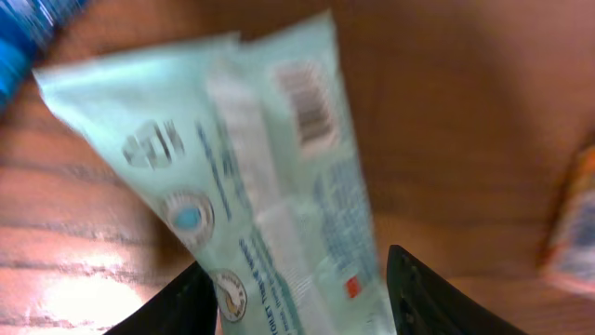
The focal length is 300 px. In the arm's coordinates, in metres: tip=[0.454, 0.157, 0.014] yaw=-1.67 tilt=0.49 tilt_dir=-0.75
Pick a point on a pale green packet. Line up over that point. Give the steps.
Pale green packet: at (270, 177)
Spot straight below the gripper: (283, 263)
Offset right in the picture ≈ -0.004 m
Offset up in the picture ≈ 0.030 m
Picture right, in the arm's axes = (cos(yaw), sin(yaw)) = (cos(-1.67), sin(-1.67)) = (-0.099, -0.995)
Picture up, in the arm's axes = (-sin(yaw), cos(yaw)) = (0.995, -0.099)
Move = offset right × picture right + offset up × picture up = -0.004 × (-0.099, -0.995) + 0.030 × (0.995, -0.099) = (0.030, 0.001) m
New position = tip + move = (0.454, 0.157) + (0.030, 0.001) = (0.484, 0.158) m
Distance to move = √(0.030² + 0.001²) = 0.030 m
Lined up before moving (within 0.02 m)? 0.030 ≥ 0.02, so no
